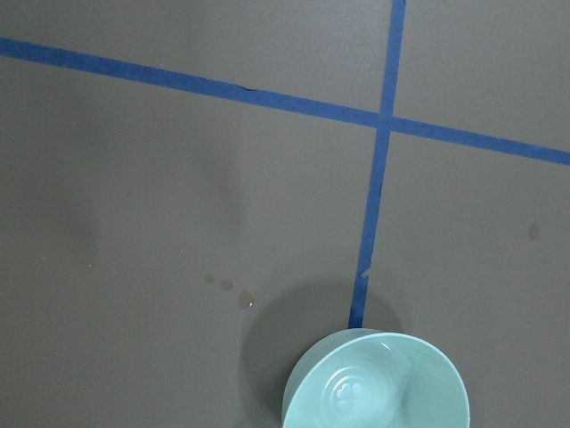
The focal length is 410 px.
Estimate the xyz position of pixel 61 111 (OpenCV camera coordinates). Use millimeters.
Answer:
(-131, -61, 241)

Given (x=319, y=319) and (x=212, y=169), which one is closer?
(x=212, y=169)

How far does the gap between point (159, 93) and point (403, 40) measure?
16.6cm

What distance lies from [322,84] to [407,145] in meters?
0.072

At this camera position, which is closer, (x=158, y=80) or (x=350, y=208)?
(x=158, y=80)

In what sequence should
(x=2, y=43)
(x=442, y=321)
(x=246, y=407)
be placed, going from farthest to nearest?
(x=442, y=321) → (x=246, y=407) → (x=2, y=43)

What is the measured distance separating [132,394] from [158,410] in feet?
0.064

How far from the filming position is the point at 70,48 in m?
0.240

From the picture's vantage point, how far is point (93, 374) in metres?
0.252

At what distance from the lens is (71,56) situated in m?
0.240

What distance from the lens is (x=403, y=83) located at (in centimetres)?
28.2

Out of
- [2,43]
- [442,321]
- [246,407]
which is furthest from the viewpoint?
[442,321]

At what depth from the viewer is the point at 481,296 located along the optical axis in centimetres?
30.5

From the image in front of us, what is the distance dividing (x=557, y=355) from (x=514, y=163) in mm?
156

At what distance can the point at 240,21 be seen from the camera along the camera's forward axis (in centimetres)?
25.8

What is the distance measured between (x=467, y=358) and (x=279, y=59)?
0.251 metres

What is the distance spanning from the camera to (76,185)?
24.5cm

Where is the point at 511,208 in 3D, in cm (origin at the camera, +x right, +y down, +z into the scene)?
(16.8, -0.6, 30.6)

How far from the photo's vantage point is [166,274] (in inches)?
10.15

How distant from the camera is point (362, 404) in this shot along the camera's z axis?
0.941 ft

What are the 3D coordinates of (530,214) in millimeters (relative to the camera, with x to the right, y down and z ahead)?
(184, -1, 310)

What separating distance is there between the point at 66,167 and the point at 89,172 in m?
0.013

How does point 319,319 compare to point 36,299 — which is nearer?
point 36,299
